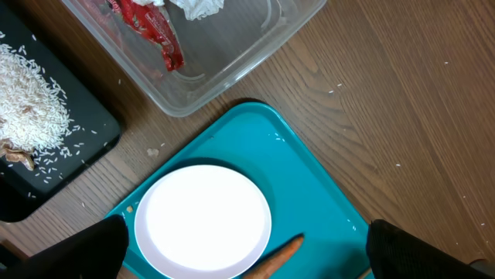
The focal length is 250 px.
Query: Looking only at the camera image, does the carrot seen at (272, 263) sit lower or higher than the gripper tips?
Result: The carrot seen at (272, 263) is lower in the camera image.
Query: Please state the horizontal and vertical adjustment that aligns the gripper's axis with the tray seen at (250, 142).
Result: The sideways and vertical offset from the gripper's axis to the tray seen at (250, 142) is 2 mm to the right and 83 mm down.
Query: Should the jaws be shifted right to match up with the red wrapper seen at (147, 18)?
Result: no
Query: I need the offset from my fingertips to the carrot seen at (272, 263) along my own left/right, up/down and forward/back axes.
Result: Move 37 mm to the right, 261 mm down and 187 mm forward.
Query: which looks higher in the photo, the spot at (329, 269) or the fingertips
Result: The fingertips are higher in the photo.
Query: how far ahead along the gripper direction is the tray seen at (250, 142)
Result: Around 239 mm forward.
